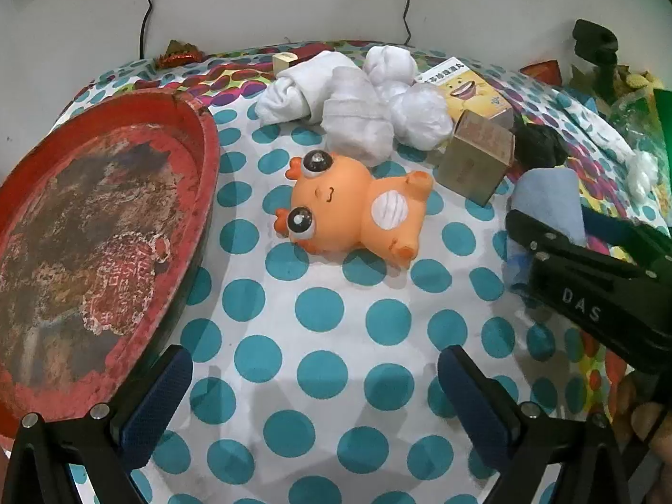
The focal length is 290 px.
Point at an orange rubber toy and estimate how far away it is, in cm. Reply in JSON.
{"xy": [341, 209], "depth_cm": 13.8}
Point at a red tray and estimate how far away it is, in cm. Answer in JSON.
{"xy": [82, 250], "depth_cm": 17.7}
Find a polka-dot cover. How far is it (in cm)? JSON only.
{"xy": [315, 435], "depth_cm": 12.4}
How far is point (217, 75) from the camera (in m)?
0.279
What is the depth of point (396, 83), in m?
0.195
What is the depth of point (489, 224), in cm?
17.8
